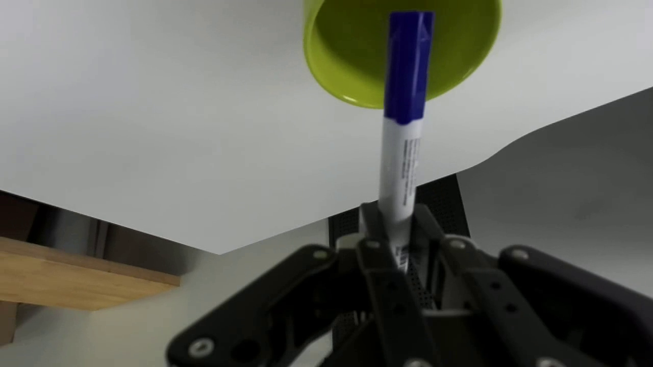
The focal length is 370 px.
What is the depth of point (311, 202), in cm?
52.0
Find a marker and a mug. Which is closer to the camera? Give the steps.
Marker: at (411, 23), depth ~ 11.9 cm
Mug: at (345, 23), depth ~ 21.6 cm
Comparison: 11.9 < 21.6
Answer: marker
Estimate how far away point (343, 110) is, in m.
0.352
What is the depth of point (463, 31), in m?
0.190
